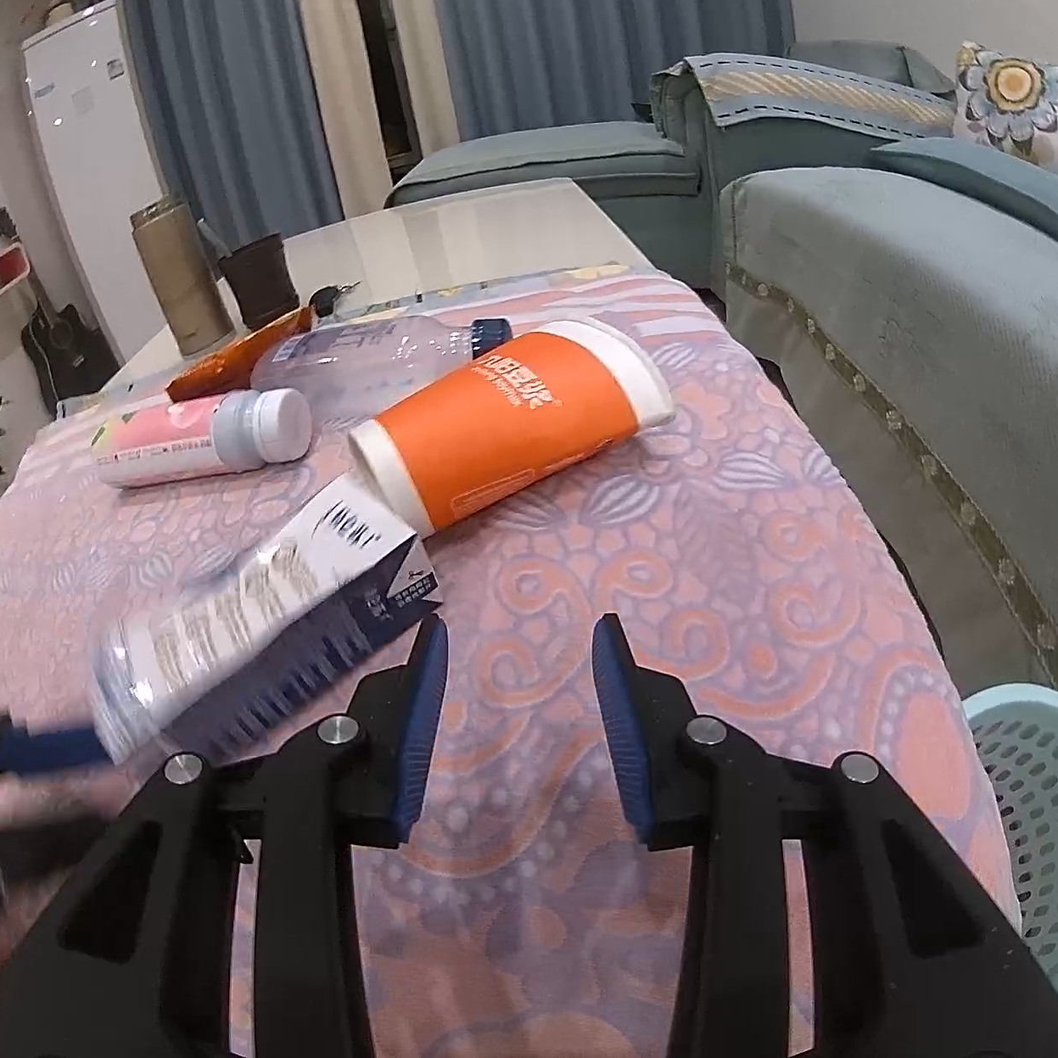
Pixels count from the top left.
> If one sentence says the orange wrapper is not left of centre and another says the orange wrapper is not right of centre, which sentence is correct, the first or the second?
The second
> To keep the orange paper cup from colliding with the orange wrapper, which sideways direction in the image should it not be moved, left or right?
Left
> Pulled directly away from the camera, would the orange wrapper lead the way ahead of the orange paper cup?
Yes
> If my eyes are on the pink bottle at (x=203, y=433) and I'm where the camera is, should I glance right or left to spot the orange paper cup?
Right
> What sign is the milk carton at (x=288, y=618)'s horizontal offset from centre if rightward counts as positive, positive or negative?
Negative
